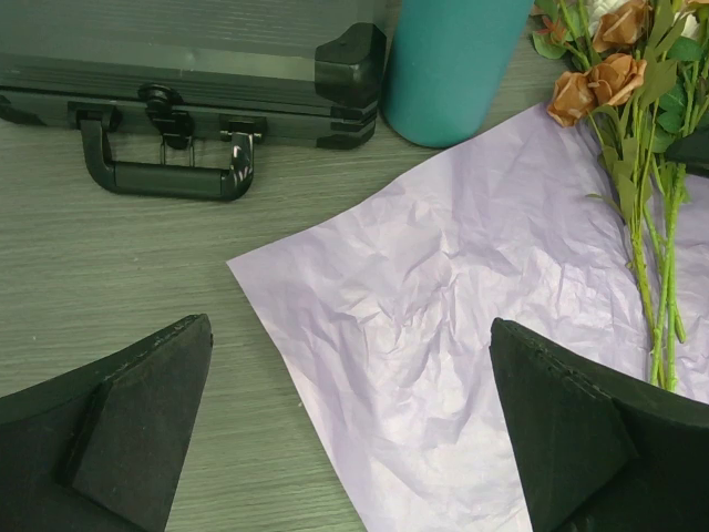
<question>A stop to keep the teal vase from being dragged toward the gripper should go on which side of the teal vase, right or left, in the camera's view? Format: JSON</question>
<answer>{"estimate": "left"}</answer>
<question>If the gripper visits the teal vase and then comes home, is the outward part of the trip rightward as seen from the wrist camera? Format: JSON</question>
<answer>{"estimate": "yes"}</answer>
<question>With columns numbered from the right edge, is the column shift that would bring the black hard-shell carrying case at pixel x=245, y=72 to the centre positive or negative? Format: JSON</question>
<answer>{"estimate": "negative"}</answer>
